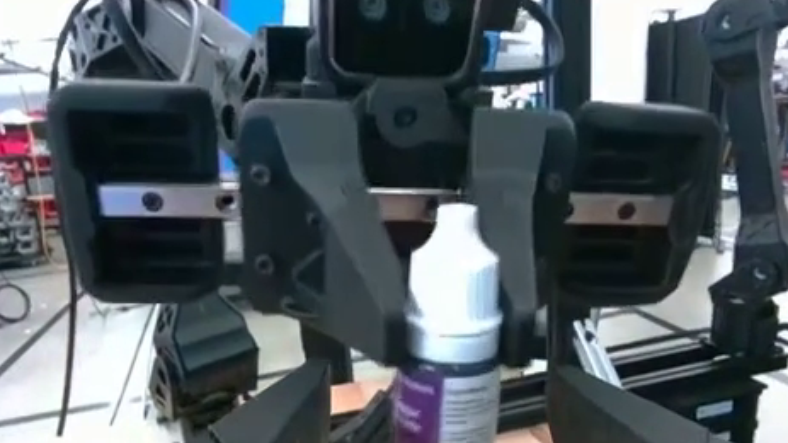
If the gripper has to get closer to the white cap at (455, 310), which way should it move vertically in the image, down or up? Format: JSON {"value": "up"}
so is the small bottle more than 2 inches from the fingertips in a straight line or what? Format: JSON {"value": false}
